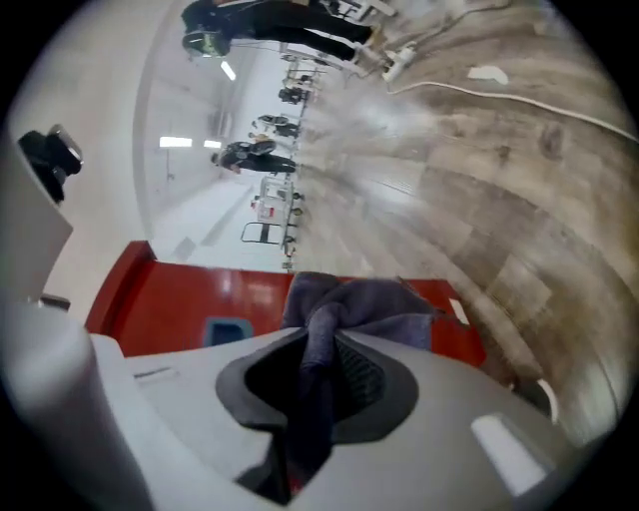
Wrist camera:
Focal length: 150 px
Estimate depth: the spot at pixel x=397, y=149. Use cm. 46.0 cm
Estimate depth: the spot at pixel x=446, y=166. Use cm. 29.4 cm
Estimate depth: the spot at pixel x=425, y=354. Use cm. 6.6 cm
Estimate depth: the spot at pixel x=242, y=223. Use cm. 305.0 cm
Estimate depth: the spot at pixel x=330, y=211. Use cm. 102.8 cm
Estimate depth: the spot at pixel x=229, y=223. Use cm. 290.3 cm
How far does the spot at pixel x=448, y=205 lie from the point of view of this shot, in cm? 29.9 cm
